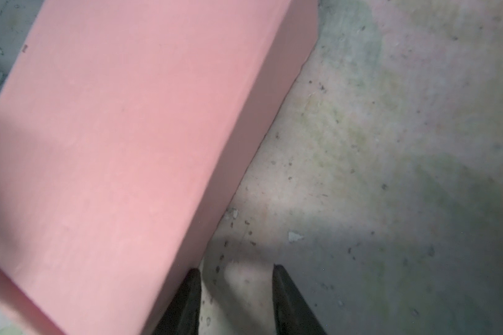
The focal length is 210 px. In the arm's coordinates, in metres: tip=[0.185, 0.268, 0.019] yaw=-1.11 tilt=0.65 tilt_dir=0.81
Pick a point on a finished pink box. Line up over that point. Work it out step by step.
Finished pink box: pixel (163, 55)
Going straight down, the gripper lands at: (234, 272)
Offset right in the picture ≈ -0.018 m
Offset up in the picture ≈ 0.085 m
Picture right, in the arm's axes = (cos(yaw), sin(yaw)) = (cos(-1.11), sin(-1.11)) = (0.445, -0.896)
Picture up, in the arm's axes = (-sin(yaw), cos(yaw)) = (0.896, 0.445)
Move = offset right × picture right + offset up × picture up = -0.018 × (0.445, -0.896) + 0.085 × (0.896, 0.445) = (0.068, 0.054) m
New position = tip + move = (0.185, 0.268) + (0.068, 0.054) = (0.253, 0.322) m
Length of the move = √(0.068² + 0.054²) = 0.087 m
Lined up before the move (within 0.02 m)? 0.087 ≥ 0.02, so no
